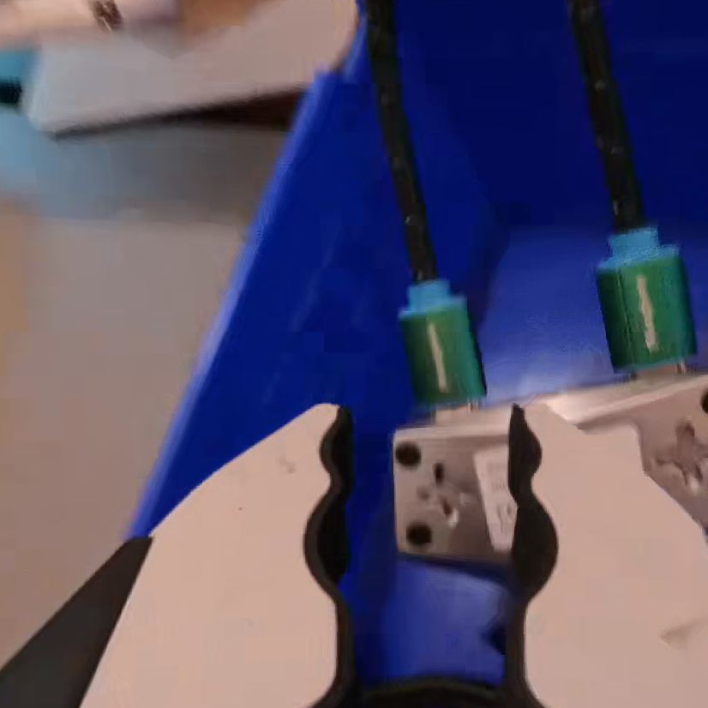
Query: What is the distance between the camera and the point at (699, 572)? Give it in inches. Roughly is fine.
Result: 3 inches
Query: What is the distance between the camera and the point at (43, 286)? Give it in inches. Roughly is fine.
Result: 16 inches
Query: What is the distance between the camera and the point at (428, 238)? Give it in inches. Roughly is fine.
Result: 7 inches
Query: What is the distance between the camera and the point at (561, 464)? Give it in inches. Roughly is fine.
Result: 4 inches
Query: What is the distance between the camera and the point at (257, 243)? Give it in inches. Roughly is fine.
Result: 8 inches
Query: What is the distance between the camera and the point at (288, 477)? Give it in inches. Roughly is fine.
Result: 4 inches
